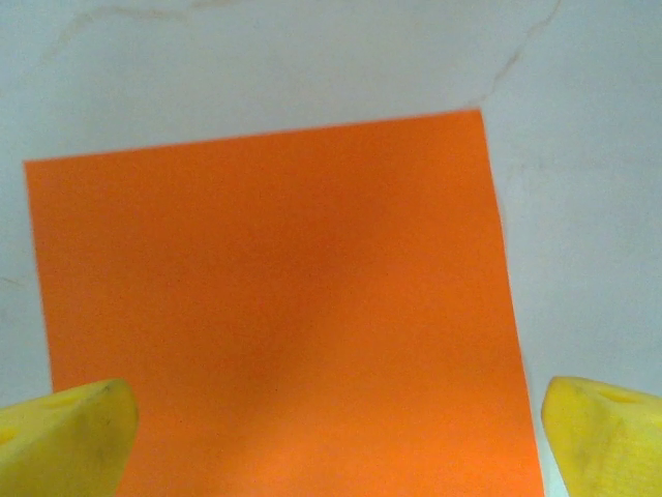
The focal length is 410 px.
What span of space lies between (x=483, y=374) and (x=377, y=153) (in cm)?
10.9

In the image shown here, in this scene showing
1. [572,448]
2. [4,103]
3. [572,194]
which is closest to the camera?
[572,448]

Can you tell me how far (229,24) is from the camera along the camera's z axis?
17.5 centimetres

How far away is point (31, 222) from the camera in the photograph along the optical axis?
0.16 metres

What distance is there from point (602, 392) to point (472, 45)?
0.531 ft

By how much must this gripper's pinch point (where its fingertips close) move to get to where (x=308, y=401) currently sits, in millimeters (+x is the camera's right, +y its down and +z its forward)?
(-11, 30, 78)

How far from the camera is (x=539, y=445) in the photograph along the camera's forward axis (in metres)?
0.18

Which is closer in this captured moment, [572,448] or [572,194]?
[572,448]

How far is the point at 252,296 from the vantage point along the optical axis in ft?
0.56

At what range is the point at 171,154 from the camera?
0.558 feet

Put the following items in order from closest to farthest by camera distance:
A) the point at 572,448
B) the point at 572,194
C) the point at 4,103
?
1. the point at 572,448
2. the point at 4,103
3. the point at 572,194

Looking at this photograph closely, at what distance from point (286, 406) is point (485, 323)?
9.5 centimetres

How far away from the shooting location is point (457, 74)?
185mm

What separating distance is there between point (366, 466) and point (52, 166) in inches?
7.15

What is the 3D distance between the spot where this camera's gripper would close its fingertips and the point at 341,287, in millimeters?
84

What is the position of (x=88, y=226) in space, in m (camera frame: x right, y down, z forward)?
(-0.100, -0.009, 0.166)

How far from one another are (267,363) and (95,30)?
0.517 feet

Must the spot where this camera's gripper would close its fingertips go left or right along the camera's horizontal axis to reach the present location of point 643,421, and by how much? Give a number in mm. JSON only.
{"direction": "right", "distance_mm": 52}

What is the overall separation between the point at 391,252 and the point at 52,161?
14.6 centimetres

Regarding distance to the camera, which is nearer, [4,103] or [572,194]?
[4,103]

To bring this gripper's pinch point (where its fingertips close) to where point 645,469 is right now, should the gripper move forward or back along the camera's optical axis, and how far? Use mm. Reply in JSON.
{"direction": "back", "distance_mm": 29}

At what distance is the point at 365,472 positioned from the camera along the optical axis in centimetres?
17.3

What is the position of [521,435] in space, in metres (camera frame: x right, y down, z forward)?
(0.085, 0.084, 0.181)

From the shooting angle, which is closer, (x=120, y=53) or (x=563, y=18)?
(x=120, y=53)

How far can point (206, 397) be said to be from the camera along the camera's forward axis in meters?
0.17

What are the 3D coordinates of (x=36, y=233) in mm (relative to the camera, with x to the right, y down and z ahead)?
(-120, -6, 163)

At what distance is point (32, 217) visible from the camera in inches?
6.44
